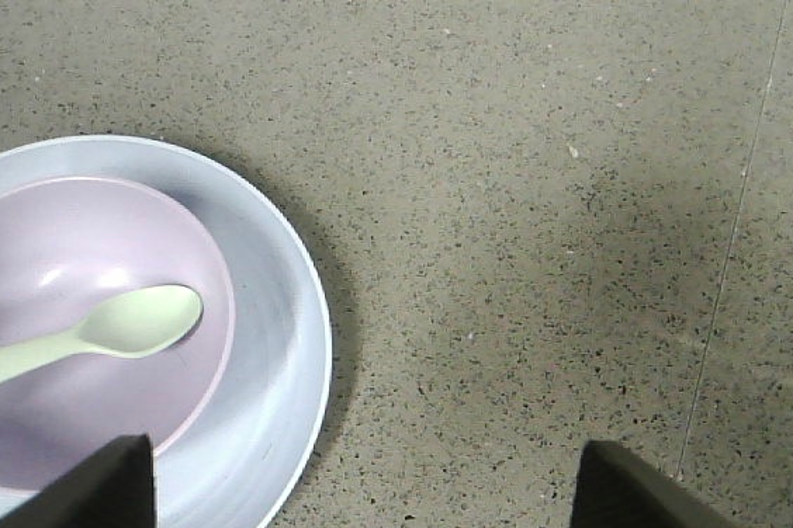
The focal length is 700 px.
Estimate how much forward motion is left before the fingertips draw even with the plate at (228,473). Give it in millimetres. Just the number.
164
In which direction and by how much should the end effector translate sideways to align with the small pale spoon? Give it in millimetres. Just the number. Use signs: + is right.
-105
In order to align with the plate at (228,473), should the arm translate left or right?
left
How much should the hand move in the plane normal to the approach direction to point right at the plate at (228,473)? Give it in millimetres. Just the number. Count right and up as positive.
-62, -108
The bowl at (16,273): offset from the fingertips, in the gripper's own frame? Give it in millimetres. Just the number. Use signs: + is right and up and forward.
-165, -30, 216
